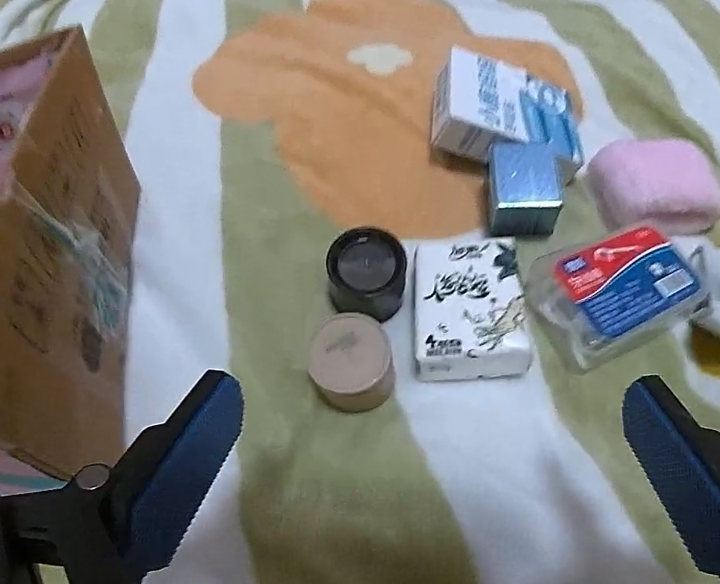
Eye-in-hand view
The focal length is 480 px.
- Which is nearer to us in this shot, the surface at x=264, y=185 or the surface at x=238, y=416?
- It's the surface at x=238, y=416.
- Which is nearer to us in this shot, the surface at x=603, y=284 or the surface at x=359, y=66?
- It's the surface at x=603, y=284.
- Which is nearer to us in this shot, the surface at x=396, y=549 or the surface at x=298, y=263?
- It's the surface at x=396, y=549.
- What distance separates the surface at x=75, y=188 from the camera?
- Close to 161mm.
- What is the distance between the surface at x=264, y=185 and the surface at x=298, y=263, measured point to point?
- 52mm
